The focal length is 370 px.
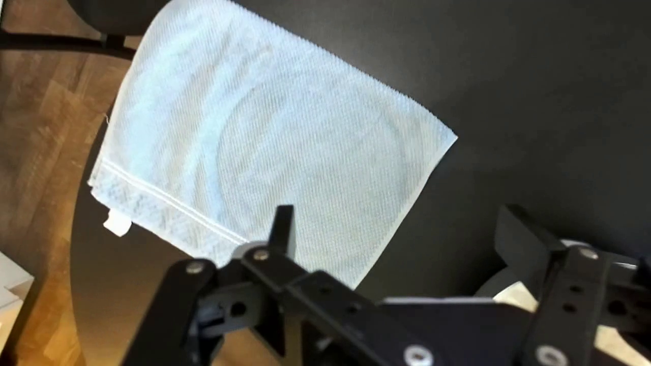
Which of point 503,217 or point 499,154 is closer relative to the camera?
point 503,217

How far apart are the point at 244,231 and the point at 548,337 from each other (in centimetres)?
47.1

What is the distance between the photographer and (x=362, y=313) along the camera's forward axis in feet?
0.275

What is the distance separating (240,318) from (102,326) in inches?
24.75

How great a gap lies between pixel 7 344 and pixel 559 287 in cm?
238.7

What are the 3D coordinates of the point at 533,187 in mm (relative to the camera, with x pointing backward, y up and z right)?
(-432, -3, 239)

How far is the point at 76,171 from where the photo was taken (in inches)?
59.54

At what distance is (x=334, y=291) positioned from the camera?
0.299 feet

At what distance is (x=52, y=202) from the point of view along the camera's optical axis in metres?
1.563

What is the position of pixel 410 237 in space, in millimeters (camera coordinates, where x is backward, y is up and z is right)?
(-473, -67, 105)

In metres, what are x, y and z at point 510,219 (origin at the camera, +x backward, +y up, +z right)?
(-0.149, -0.014, 0.073)

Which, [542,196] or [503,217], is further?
[542,196]

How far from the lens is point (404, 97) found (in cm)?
44.9

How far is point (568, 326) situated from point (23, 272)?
2.129 m

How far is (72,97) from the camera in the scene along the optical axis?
146.0 centimetres

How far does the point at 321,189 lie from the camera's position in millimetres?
485

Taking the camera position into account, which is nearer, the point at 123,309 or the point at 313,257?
the point at 313,257

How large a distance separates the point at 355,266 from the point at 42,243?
1.695m

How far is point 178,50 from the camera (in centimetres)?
49.5

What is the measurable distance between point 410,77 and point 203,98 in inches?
10.66

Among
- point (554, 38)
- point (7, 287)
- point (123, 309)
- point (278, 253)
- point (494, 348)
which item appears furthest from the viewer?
point (7, 287)

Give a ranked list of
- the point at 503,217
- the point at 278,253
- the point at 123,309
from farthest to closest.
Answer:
the point at 123,309, the point at 503,217, the point at 278,253

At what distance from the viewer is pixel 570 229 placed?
0.429 m
